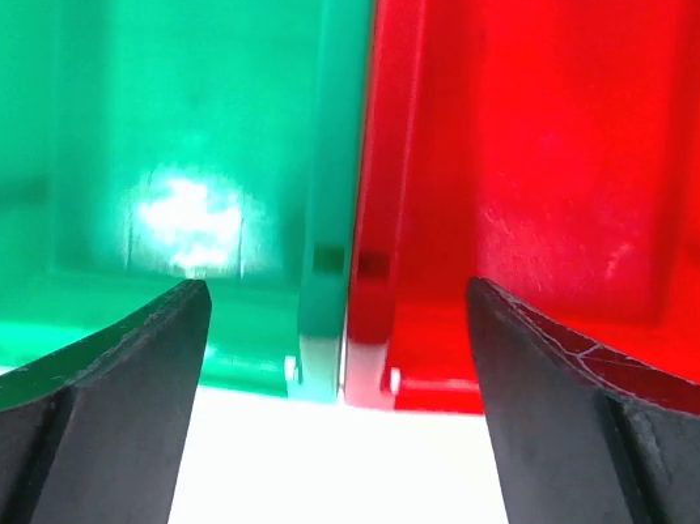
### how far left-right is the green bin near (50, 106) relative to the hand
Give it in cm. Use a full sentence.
Measured sideways from the fingers, the position of the green bin near (50, 106) is 9.7 centimeters left.

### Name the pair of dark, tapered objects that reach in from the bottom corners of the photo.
Gripper fingers

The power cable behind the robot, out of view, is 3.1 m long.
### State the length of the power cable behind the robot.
3.1 m

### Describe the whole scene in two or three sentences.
Two empty plastic bins, a green one on the left and a red one on the right, sit side by side on a white surface. Two dark gripper fingers reach in from the lower left and lower right, and a bright light reflects off the floor of the green bin.

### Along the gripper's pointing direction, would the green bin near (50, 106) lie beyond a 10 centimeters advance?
no

